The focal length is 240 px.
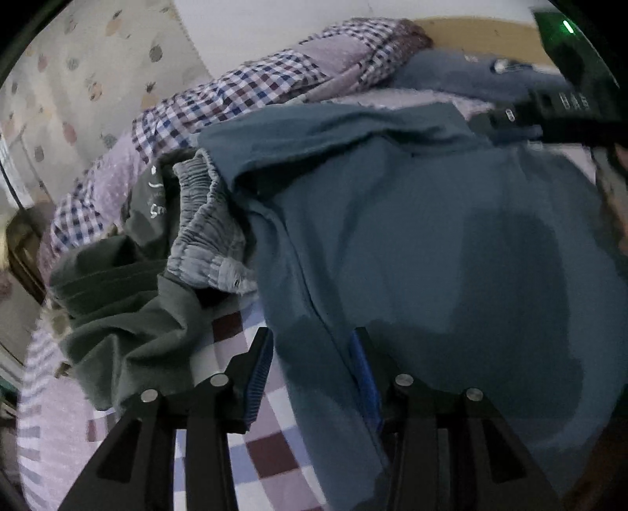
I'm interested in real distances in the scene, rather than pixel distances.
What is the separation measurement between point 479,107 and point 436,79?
1.150 ft

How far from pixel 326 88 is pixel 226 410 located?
88.8 centimetres

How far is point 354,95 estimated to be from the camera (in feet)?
2.385

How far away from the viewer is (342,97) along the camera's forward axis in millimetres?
706

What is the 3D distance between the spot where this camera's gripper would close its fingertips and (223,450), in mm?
86

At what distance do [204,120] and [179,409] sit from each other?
822 millimetres

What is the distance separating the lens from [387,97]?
2.290ft

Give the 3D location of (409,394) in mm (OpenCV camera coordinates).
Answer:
(33, 41, 70)

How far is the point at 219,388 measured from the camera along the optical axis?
7.1 cm

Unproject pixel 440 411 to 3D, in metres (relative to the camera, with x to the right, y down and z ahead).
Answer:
(0.042, 0.045, 0.062)

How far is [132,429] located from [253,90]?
86.1 centimetres

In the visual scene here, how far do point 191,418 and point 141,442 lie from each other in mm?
19

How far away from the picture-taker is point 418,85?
2.436ft

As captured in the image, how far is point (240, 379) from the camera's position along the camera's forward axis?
0.261 feet

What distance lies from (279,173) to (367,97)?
78.3cm

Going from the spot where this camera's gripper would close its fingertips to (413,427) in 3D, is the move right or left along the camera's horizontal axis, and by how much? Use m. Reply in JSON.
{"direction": "right", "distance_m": 0.029}

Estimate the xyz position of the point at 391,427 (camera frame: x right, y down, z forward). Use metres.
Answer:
(0.025, 0.047, 0.061)

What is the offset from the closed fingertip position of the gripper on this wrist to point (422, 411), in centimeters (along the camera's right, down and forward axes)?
(3.5, 0.9, -6.9)

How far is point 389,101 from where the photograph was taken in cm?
64.4

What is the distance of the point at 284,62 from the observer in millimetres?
641

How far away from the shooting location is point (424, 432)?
52 millimetres
